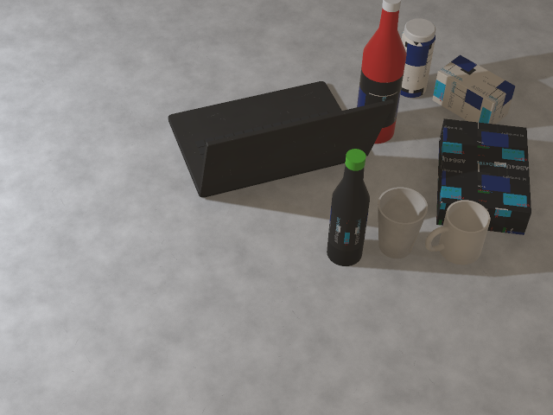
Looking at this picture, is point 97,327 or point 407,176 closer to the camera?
point 97,327

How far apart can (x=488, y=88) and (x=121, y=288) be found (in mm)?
777

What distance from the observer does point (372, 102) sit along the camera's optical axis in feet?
5.556

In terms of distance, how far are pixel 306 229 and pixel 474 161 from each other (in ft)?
1.061

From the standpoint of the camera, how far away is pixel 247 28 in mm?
1992

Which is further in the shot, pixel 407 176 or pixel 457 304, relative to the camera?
pixel 407 176

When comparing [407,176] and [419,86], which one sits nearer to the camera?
[407,176]

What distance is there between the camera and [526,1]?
2.077 m

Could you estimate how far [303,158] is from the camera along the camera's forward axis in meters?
1.648

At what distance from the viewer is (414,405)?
4.588 feet

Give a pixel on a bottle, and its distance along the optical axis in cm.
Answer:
(349, 213), 147.0 cm

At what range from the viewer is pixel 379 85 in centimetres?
166.0

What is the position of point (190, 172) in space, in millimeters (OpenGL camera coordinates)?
(-155, 63, -1693)

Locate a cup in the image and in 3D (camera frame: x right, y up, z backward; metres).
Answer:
(403,211), at (0.213, -0.007, -1.582)

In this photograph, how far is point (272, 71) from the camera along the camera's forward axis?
74.81 inches

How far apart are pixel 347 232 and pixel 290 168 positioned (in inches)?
8.54

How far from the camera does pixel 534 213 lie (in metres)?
1.659

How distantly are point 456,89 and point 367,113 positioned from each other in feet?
1.004

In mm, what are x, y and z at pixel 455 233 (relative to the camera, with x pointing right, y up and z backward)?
(291, -41, -1528)
